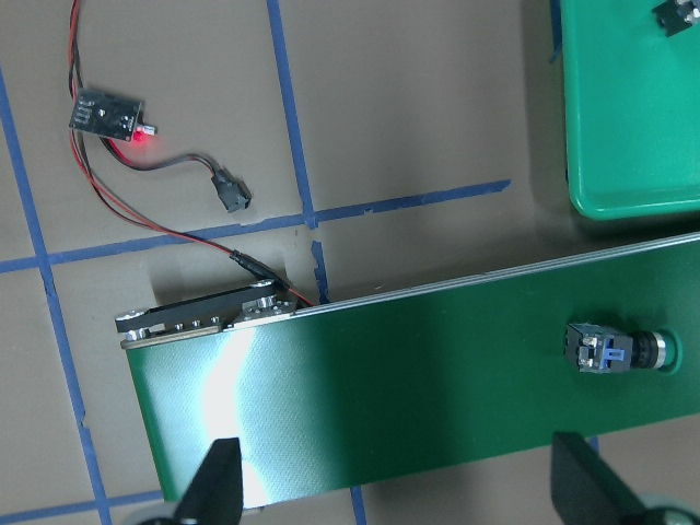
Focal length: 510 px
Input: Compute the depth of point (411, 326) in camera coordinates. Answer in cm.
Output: 40.1cm.
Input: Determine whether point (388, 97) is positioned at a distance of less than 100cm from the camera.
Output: yes
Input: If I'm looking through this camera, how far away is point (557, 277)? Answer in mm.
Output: Looks like 404mm.
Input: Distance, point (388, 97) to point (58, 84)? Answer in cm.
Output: About 28.2cm, straight-line.
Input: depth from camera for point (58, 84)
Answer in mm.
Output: It's roughly 430mm from the lens.
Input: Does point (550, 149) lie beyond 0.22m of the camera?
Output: yes
